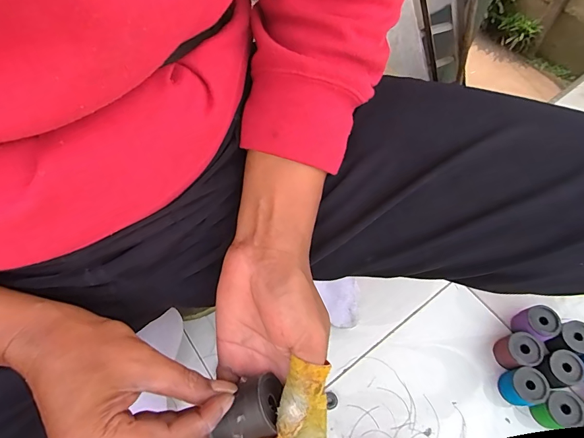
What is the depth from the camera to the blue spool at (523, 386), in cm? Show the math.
Opposite edges: (497, 387), (549, 387)
True size across the line of sight ≈ 7.2 cm
Apparent size = 549 - 497 = 52 px
Focal length ≈ 380 px
Depth = focal length * true size / apparent size = 380 * 7.2 / 52 = 52.6 cm
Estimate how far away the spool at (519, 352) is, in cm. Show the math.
Opposite edges: (492, 350), (546, 350)
True size across the line of sight ≈ 7.6 cm
Apparent size = 546 - 492 = 54 px
Depth = focal length * true size / apparent size = 380 * 7.6 / 54 = 53.5 cm
